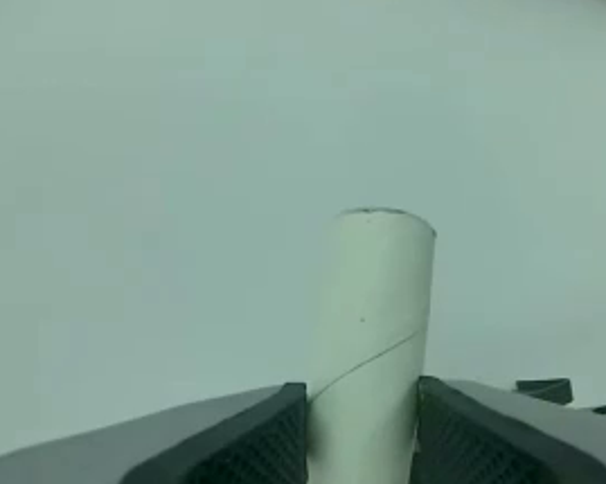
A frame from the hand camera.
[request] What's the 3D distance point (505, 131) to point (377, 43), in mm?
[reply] Approximately 293 mm.
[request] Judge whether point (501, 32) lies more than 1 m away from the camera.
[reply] No.
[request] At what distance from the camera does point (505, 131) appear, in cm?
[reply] Approximately 52.0 cm.
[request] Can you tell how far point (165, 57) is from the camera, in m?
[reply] Approximately 0.505 m.
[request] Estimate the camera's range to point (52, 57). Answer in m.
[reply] Approximately 0.488 m.
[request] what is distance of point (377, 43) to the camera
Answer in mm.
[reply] Approximately 572 mm.
